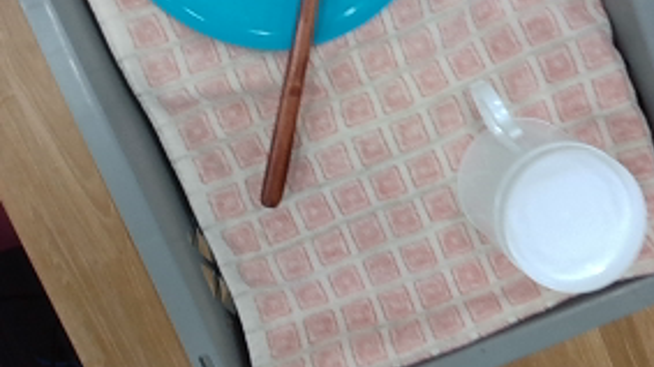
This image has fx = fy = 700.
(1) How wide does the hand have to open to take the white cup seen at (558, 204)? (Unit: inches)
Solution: 2.3
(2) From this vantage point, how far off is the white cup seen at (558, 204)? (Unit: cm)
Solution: 31.7
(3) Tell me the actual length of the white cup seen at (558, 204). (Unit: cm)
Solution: 10.0
